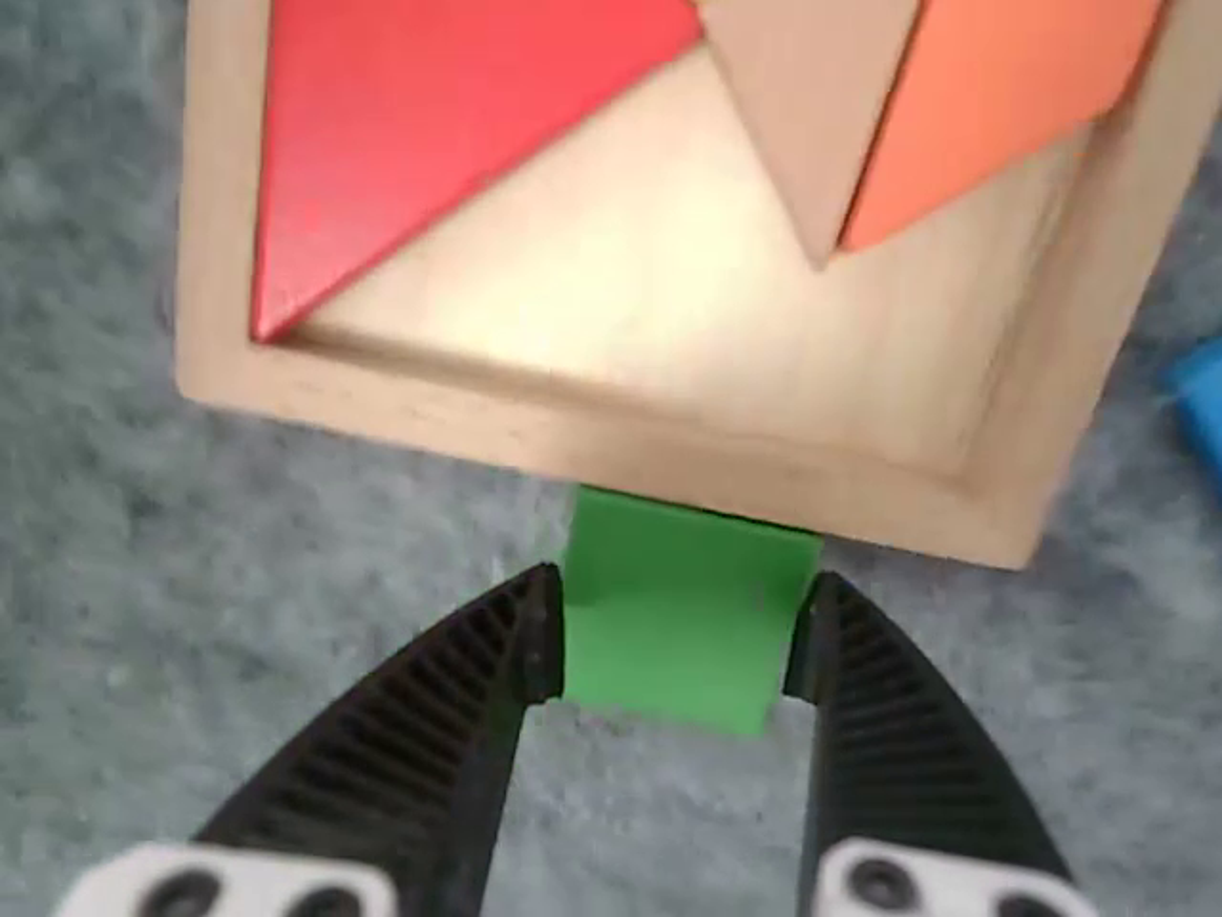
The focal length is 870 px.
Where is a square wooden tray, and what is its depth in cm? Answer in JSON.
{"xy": [617, 323], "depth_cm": 12.4}
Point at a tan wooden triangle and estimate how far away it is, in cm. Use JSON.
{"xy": [808, 65], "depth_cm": 10.9}
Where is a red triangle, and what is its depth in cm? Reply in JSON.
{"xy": [405, 104], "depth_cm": 11.3}
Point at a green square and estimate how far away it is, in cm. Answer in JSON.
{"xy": [680, 597], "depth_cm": 12.9}
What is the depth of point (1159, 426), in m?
0.129
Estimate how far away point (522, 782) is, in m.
0.154
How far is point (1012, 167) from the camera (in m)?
0.115
